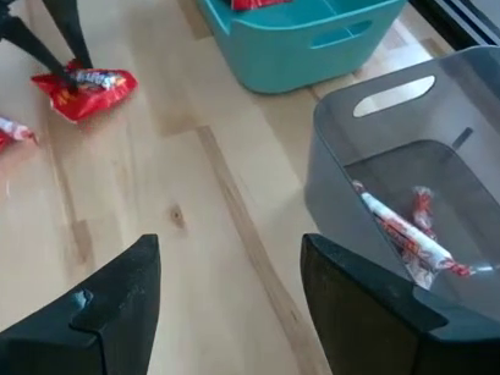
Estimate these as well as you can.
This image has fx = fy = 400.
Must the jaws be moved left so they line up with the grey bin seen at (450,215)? nope
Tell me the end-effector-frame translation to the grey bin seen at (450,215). 15.7 centimetres to the right, 5.5 centimetres down, 14.9 centimetres forward
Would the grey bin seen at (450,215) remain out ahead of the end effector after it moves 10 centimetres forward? yep
